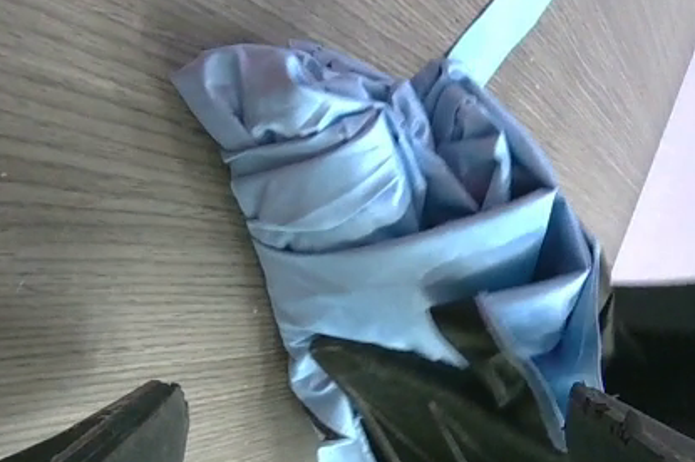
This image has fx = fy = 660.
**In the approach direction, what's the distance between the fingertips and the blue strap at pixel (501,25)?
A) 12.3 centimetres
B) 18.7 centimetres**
B) 18.7 centimetres

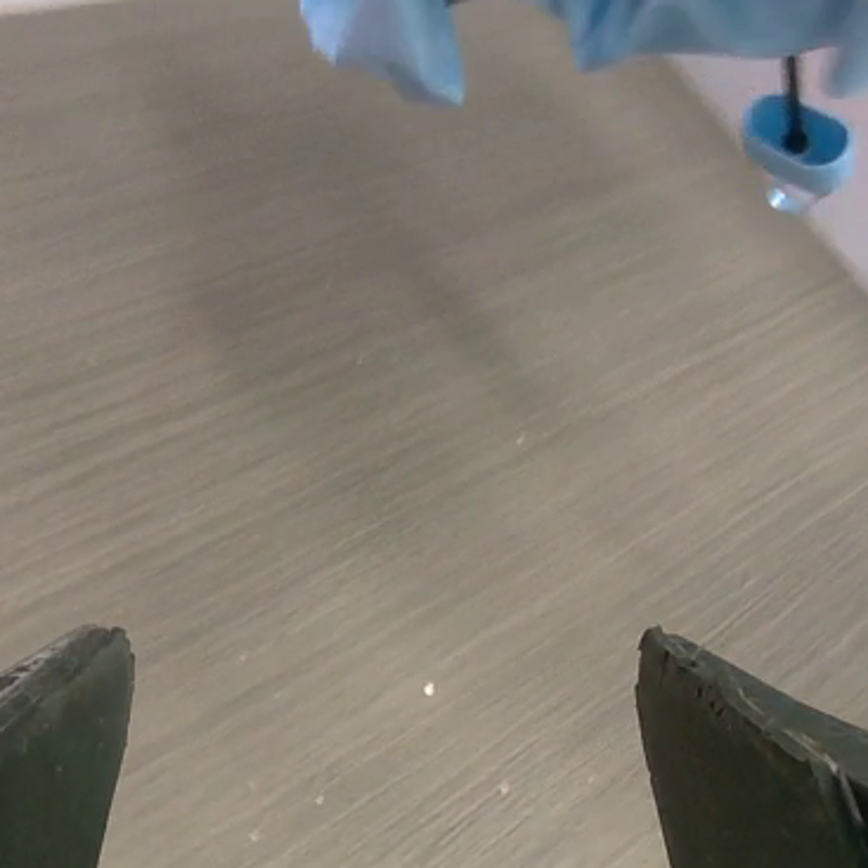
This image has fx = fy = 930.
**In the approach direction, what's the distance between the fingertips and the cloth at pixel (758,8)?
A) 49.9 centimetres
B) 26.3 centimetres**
B) 26.3 centimetres

